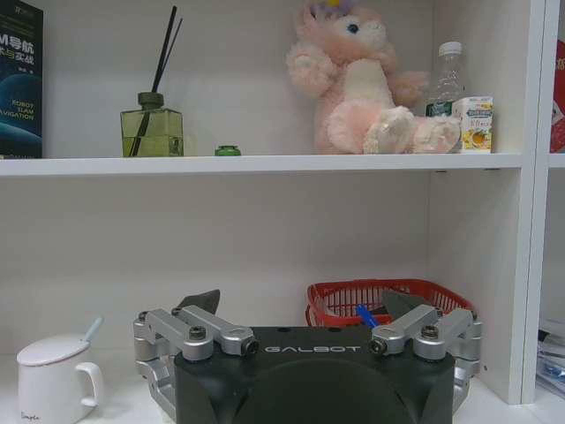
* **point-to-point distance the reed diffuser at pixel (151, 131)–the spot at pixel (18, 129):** 21.4 cm.
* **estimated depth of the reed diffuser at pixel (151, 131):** 56.8 cm.
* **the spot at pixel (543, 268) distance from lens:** 72.5 cm.
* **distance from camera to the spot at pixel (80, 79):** 60.8 cm.
